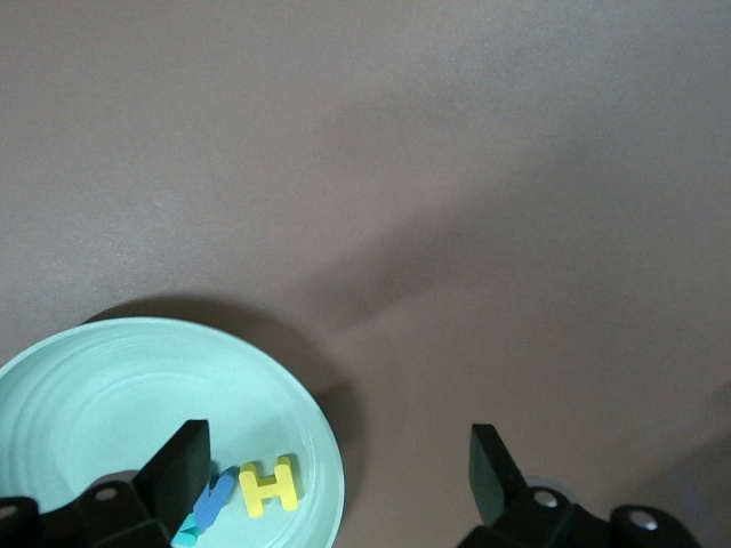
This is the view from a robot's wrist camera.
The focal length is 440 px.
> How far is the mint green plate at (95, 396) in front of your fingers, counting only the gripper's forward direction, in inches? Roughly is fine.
3 in.
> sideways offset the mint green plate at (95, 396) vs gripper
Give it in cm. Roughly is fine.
Left: 14 cm.
